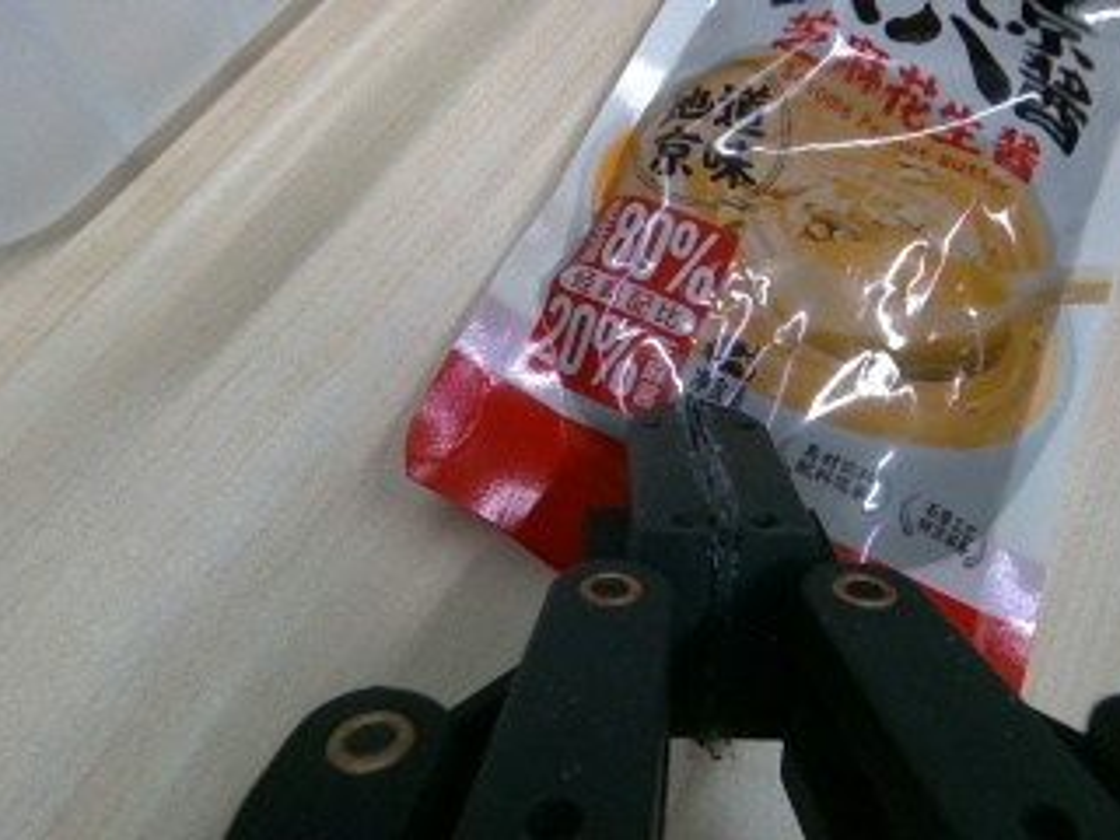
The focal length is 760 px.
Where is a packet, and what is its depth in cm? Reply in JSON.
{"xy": [806, 253], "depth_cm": 10.7}
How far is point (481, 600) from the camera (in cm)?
10.6
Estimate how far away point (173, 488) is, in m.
0.105
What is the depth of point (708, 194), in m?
0.109
